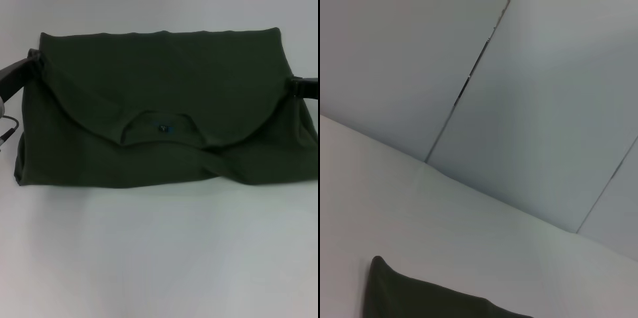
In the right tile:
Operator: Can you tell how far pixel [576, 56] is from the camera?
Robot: about 31.6 inches
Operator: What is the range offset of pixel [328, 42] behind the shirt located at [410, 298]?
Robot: about 13.3 inches
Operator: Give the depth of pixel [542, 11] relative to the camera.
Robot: about 30.1 inches
